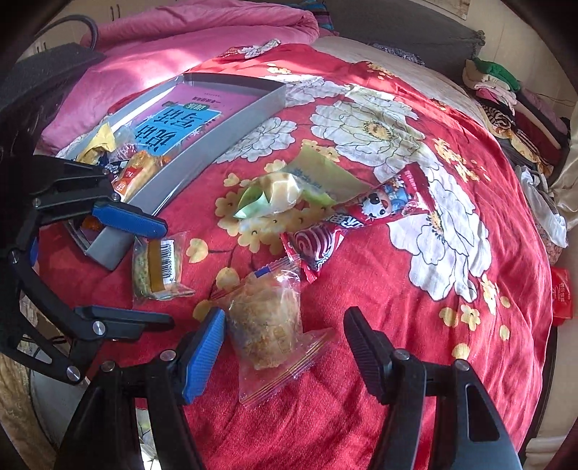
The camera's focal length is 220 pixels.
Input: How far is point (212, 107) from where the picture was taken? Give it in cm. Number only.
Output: 25.0
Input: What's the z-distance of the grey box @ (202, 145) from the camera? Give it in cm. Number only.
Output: 17.8
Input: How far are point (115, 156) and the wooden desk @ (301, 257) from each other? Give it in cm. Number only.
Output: not found
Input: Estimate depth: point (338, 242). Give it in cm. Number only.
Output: 14.5
